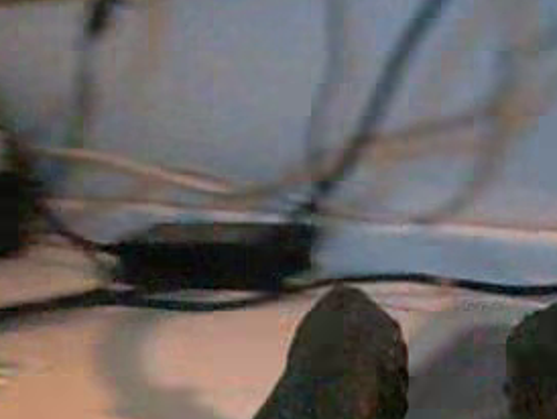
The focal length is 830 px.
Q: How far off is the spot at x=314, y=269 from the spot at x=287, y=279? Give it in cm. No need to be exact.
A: 2 cm
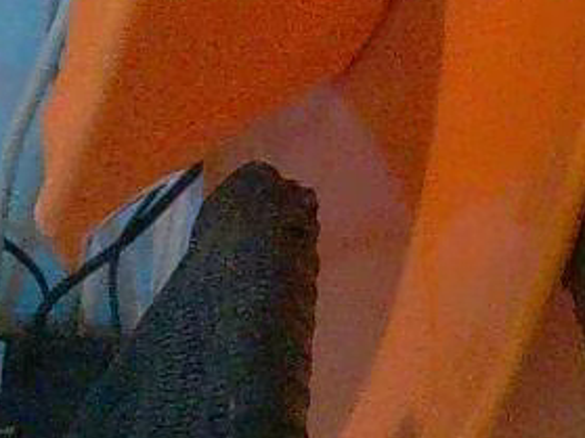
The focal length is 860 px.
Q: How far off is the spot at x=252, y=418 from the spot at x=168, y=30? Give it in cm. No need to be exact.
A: 7 cm
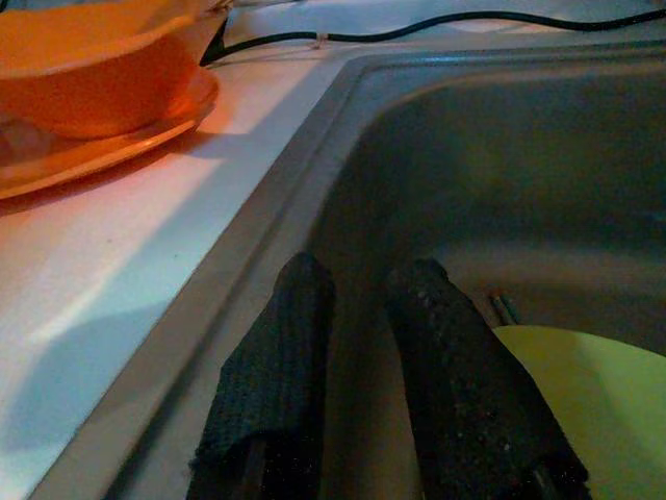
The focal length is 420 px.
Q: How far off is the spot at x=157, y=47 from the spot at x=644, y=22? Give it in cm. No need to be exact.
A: 35 cm
